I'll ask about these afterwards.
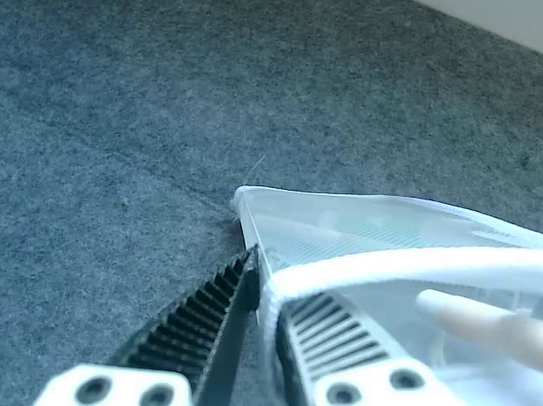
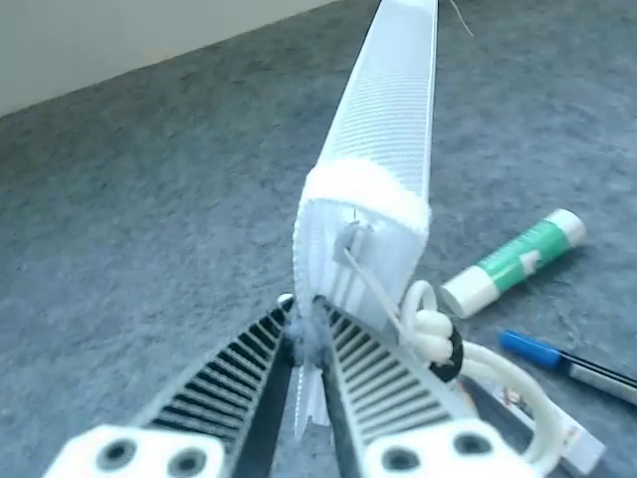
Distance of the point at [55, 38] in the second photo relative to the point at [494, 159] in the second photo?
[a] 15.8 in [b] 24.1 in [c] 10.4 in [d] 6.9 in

a

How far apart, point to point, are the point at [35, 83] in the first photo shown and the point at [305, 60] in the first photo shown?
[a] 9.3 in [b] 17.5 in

a

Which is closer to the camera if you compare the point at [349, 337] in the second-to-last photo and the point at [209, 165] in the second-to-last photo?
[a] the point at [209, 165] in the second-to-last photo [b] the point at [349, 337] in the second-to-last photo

b

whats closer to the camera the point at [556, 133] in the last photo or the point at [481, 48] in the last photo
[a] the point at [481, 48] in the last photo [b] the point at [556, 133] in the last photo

b

